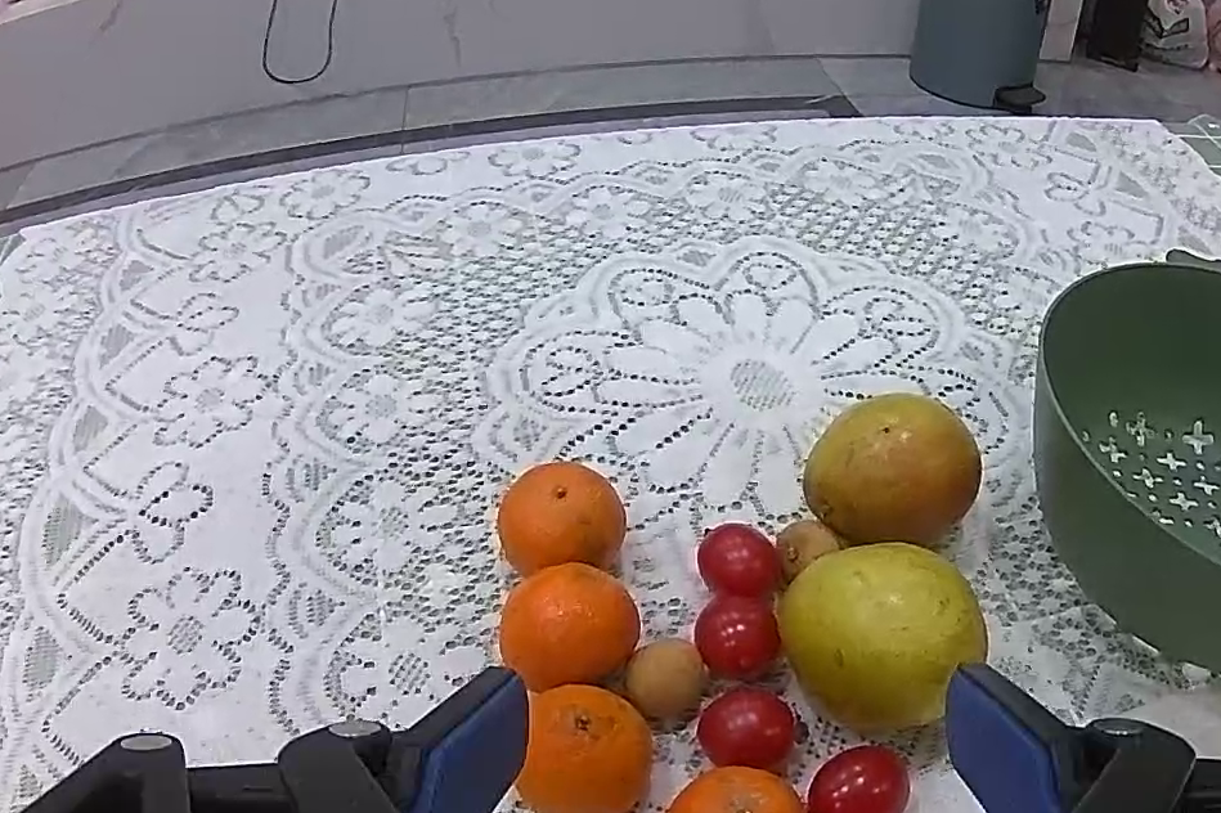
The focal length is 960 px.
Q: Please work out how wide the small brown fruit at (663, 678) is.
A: Maybe 2.8 cm.
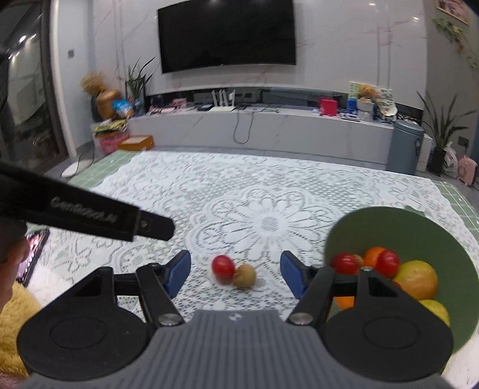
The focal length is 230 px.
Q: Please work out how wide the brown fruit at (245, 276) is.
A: Maybe 2.5 cm.
